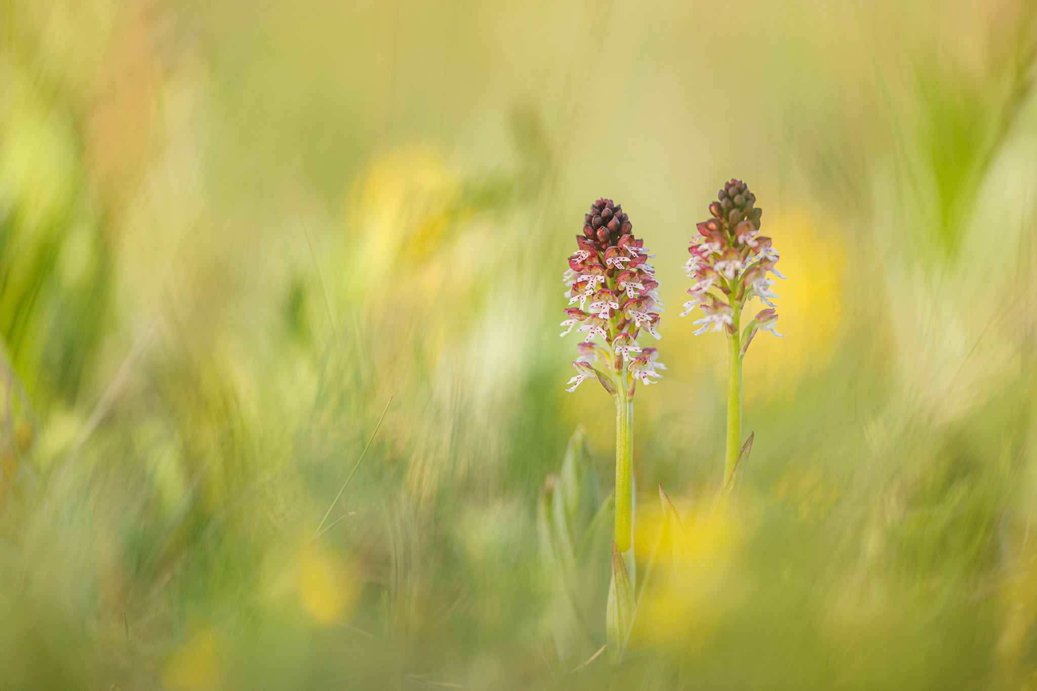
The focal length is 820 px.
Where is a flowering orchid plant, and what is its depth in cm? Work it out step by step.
Position in the image: (614, 329)
Edges: (605, 199), (627, 550)
Size in pixels = √((627 − 605)² + (550 − 199)²) = 352 px
Physical size ≈ 7.7 cm
Depth = focal length × physical size ÷ size in pixels = 820 × 7.7 ÷ 352 = 17.9 cm
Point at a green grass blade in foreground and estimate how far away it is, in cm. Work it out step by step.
Position in the image: (351, 475)
Edges: (311, 541), (392, 397)
Size in pixels = √((392 − 311)² + (541 − 397)²) = 165 px
Physical size ≈ 3.2 cm
Depth = focal length × physical size ÷ size in pixels = 820 × 3.2 ÷ 165 = 15.9 cm
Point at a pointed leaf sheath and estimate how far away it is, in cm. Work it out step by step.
Position in the image: (619, 606)
Edges: (615, 543), (618, 661)
Size in pixels = √((618 − 615)² + (661 − 543)²) = 118 px
Physical size ≈ 2.4 cm
Depth = focal length × physical size ÷ size in pixels = 820 × 2.4 ÷ 118 = 16.7 cm
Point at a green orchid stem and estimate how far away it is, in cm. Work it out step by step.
Position in the image: (733, 398)
Edges: (725, 485), (733, 300)
Size in pixels = √((733 − 725)² + (485 − 300)²) = 185 px
Physical size ≈ 3.9 cm
Depth = focal length × physical size ÷ size in pixels = 820 × 3.9 ÷ 185 = 17.3 cm
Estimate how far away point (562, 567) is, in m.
0.186
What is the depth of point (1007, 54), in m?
0.227
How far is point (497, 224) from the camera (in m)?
0.262
